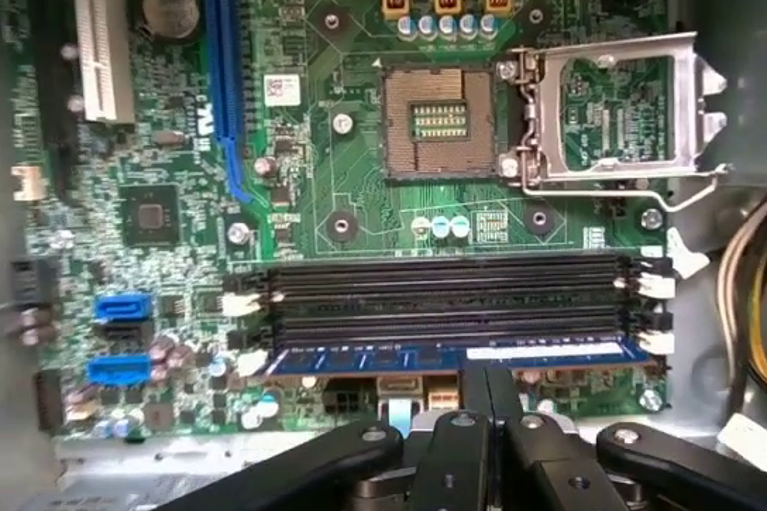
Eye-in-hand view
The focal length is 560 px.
1. Quick check: the bare CPU socket at (x=437, y=119) wider than 20 mm? Reply YES or NO.
YES
2. How distant is the ram at (x=360, y=359) from the bare CPU socket at (x=437, y=119), in mm?
91
